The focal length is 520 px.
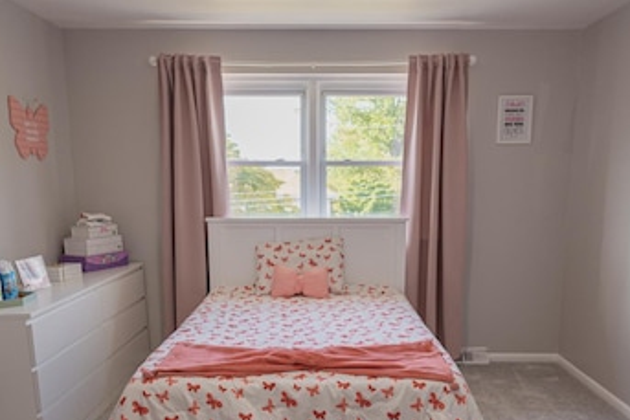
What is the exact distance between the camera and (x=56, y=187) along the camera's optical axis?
11.6ft

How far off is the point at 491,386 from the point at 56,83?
351 centimetres

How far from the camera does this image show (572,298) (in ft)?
11.8

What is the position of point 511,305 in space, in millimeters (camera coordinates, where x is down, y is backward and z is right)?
(711, -3744, 1444)

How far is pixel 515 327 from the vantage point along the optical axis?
148 inches

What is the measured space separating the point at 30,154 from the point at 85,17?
0.94 metres

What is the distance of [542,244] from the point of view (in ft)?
12.2

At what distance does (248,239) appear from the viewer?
3.64 meters

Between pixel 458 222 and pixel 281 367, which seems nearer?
pixel 281 367

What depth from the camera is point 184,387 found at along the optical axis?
1.89 metres

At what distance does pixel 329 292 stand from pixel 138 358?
57.0 inches

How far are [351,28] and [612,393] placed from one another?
286 cm

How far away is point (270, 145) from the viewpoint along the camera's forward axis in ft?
12.6

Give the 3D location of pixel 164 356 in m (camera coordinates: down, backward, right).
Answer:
(0.63, -2.15, -0.64)

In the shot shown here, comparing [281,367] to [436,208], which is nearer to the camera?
[281,367]

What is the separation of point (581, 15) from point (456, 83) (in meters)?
0.82

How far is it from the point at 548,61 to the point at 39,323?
3485 millimetres

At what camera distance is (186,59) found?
364cm

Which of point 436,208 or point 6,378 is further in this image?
point 436,208

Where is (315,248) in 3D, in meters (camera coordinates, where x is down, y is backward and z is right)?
(0.28, -3.54, 0.00)

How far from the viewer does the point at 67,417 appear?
257 centimetres
